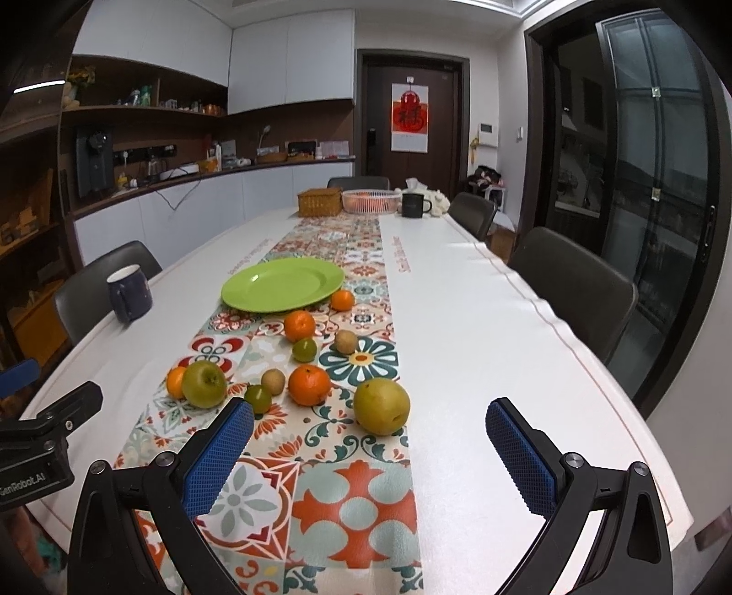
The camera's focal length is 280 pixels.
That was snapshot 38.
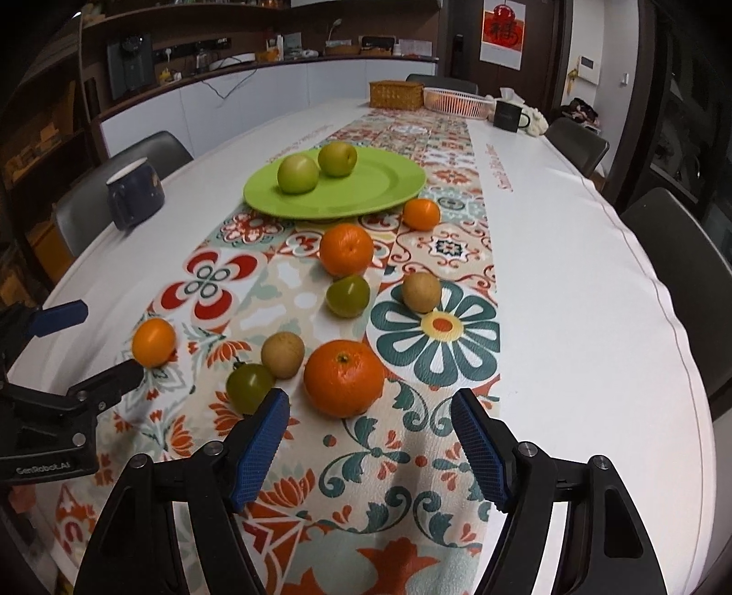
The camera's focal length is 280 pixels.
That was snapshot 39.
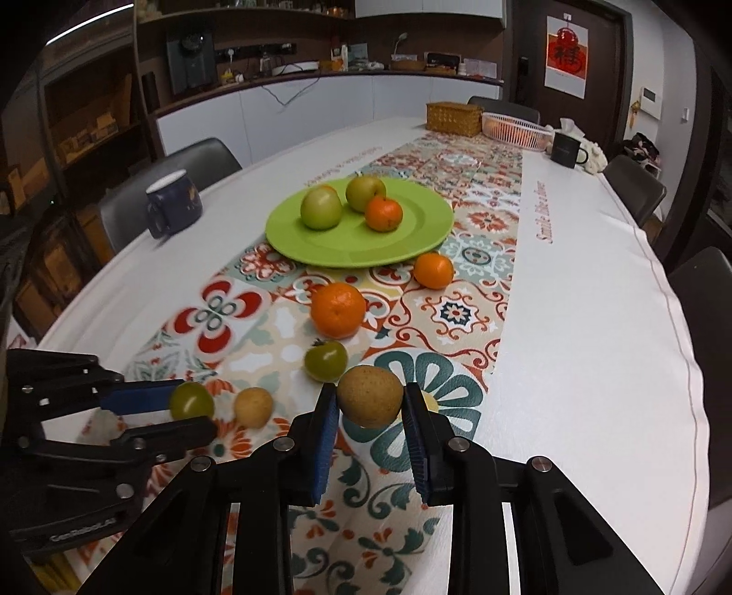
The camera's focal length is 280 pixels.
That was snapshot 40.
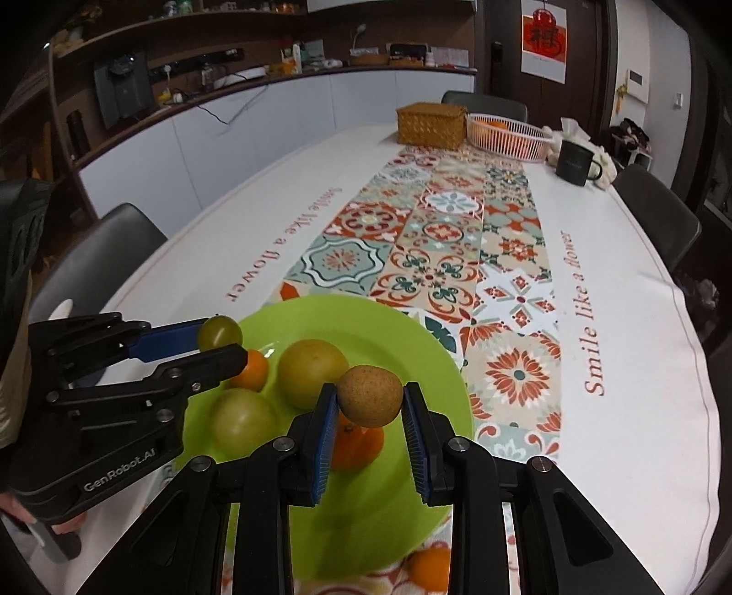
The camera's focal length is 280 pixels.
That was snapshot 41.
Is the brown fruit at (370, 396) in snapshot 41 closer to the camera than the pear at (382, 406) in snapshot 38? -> yes
